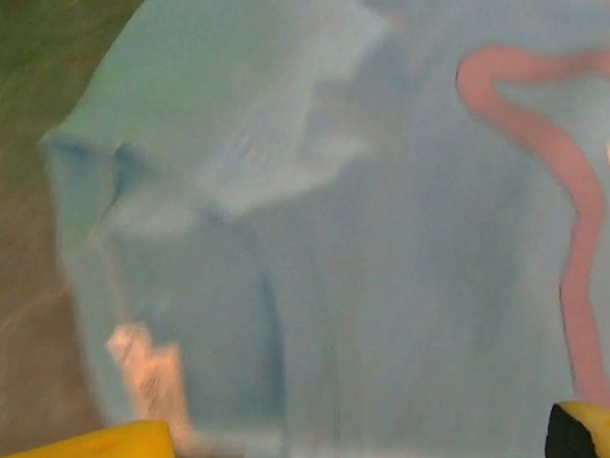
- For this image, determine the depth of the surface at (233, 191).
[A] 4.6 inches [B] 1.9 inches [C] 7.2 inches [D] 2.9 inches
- C
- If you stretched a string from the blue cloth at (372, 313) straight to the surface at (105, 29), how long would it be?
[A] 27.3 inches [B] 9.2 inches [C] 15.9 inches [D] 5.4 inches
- D
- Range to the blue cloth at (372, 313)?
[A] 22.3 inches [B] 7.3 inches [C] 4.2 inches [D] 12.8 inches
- B
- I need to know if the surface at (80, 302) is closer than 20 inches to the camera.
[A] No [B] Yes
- B
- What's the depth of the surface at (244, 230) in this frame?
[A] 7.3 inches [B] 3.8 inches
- A
